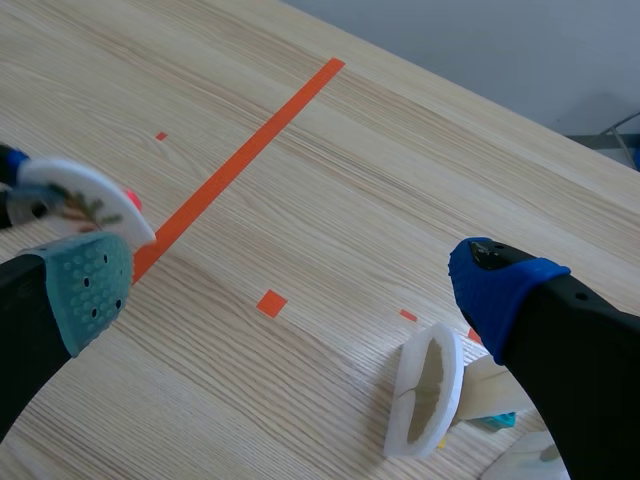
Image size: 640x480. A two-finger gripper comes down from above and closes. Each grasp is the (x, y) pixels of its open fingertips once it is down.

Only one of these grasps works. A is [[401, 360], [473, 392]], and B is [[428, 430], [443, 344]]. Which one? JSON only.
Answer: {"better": "A", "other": "too_narrow"}

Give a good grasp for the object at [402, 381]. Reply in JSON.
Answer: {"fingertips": [[394, 377], [478, 392]]}

